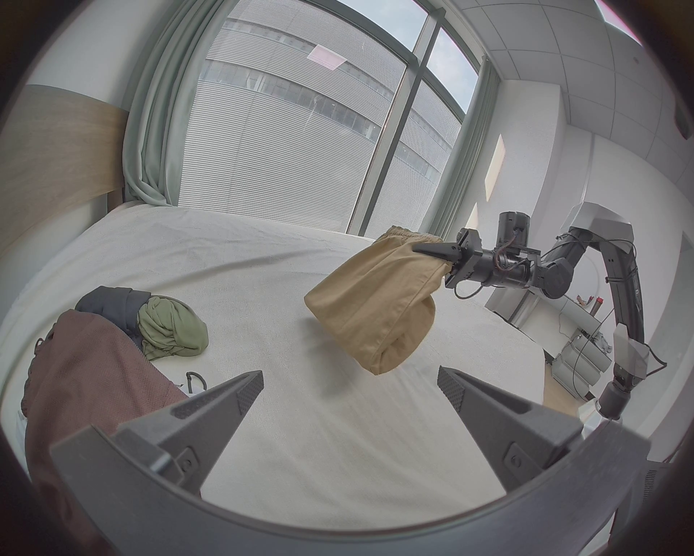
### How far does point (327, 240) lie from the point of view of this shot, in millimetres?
roughly 1057 millimetres

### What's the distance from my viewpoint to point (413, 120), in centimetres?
roughly 121.0 centimetres

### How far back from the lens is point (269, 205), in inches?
roughly 45.7 inches

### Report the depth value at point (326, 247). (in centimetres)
roughly 93.8 centimetres

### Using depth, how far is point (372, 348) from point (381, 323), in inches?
roughly 1.4 inches

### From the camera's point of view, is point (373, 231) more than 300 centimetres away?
no

